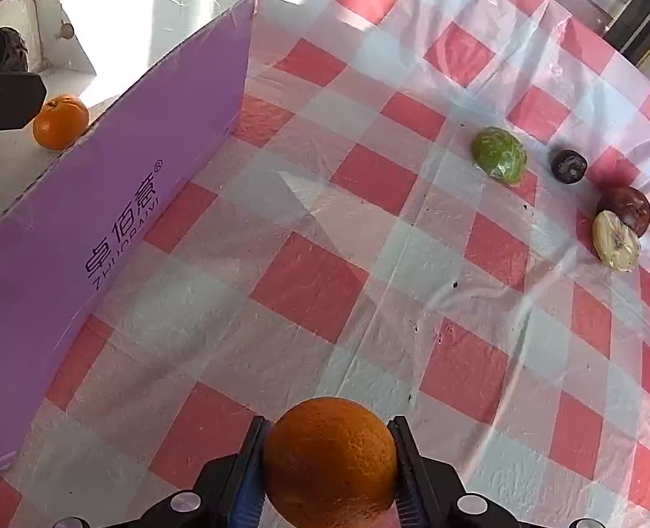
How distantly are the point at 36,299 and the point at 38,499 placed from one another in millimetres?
112

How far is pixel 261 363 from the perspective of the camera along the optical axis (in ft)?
0.689

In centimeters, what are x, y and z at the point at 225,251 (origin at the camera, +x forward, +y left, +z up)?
(24.0, 6.1, 0.9)

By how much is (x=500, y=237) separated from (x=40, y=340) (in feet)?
1.067

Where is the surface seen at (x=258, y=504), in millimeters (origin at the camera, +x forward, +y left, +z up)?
(87, 17, -61)

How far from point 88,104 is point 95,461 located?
0.937 ft

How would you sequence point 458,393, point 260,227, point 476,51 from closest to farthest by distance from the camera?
point 458,393, point 260,227, point 476,51

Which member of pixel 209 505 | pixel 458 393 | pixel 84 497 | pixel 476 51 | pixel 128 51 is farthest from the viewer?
pixel 476 51

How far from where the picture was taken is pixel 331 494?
3.17 inches

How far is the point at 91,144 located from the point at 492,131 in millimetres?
333

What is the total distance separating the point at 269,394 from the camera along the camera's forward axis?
20.2 cm

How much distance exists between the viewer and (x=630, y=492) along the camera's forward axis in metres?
0.218

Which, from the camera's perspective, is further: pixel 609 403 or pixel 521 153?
pixel 521 153

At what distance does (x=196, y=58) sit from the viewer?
0.176 meters

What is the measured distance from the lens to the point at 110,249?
0.181 meters

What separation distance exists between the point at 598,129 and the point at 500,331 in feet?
0.920

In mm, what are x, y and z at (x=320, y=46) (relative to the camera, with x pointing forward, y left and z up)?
(374, 5, 231)

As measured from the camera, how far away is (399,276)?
26.1 centimetres

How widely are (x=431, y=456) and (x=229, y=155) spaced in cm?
24.5

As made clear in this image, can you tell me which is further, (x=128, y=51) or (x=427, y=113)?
(x=427, y=113)

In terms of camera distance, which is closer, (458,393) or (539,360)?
(458,393)

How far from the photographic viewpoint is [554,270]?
1.015 ft

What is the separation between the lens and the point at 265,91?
1.090 feet
